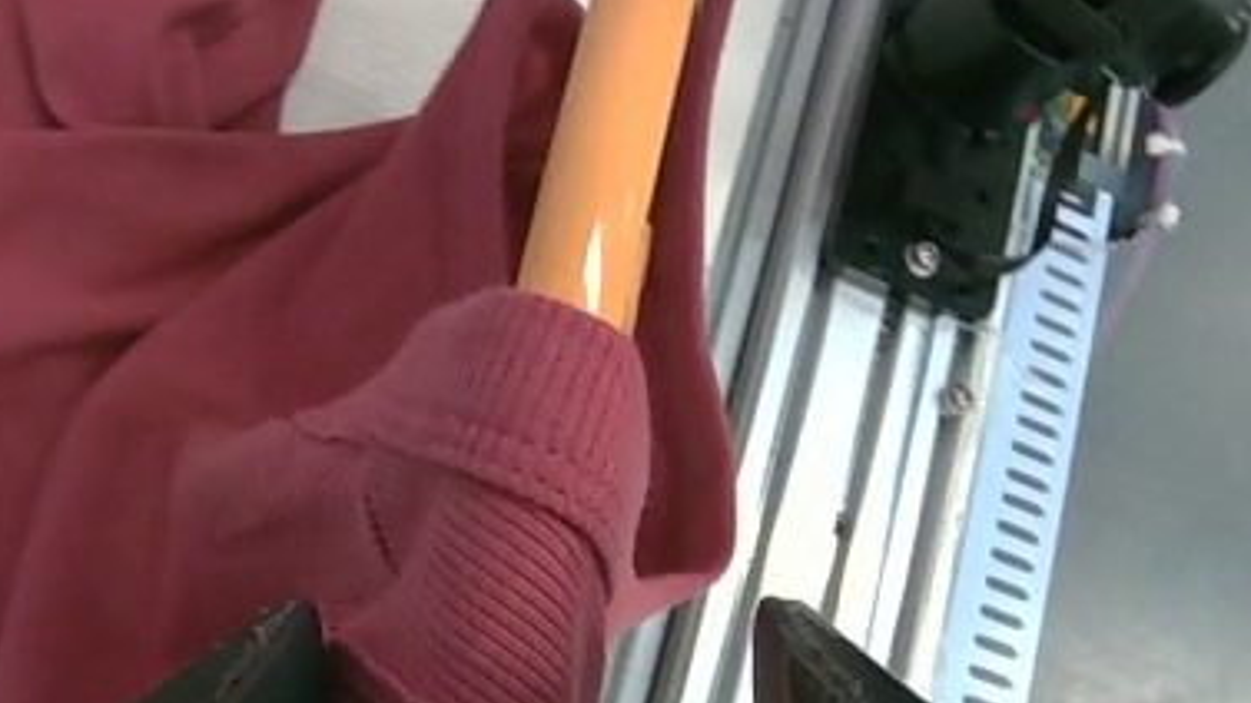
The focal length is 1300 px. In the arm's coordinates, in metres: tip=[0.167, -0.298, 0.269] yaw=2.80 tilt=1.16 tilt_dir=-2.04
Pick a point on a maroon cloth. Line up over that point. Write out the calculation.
Maroon cloth: at (187, 366)
Going straight down, the gripper lands at: (532, 636)
Offset right in the image ≈ -0.043 m
Offset up in the image ≈ 0.106 m
Image right, in the arm's axes = (cos(yaw), sin(yaw)) = (cos(2.80), sin(2.80)) = (-0.942, 0.335)
Image up, in the arm's axes = (-sin(yaw), cos(yaw)) = (-0.335, -0.942)
Move = offset right × image right + offset up × image up = -0.043 × (-0.942, 0.335) + 0.106 × (-0.335, -0.942) = (0.005, -0.114) m
Target = tip + move = (0.167, -0.298) + (0.005, -0.114) = (0.172, -0.412) m
Length of the move = √(0.005² + (-0.114)²) = 0.114 m
Lined up already (within 0.02 m)? 0.114 ≥ 0.02, so no
